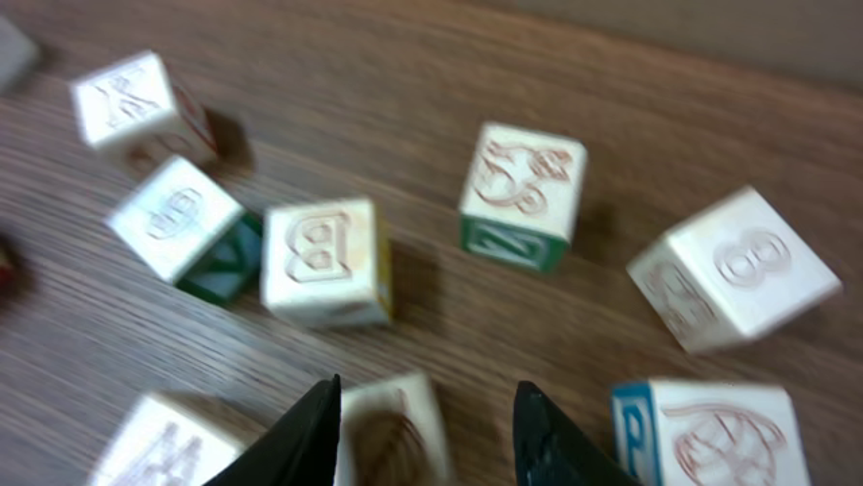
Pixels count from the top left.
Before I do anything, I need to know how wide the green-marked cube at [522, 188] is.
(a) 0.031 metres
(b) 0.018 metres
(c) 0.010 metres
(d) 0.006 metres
(a) 0.031 metres

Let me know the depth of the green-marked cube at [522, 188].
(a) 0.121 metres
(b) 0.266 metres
(a) 0.121 metres

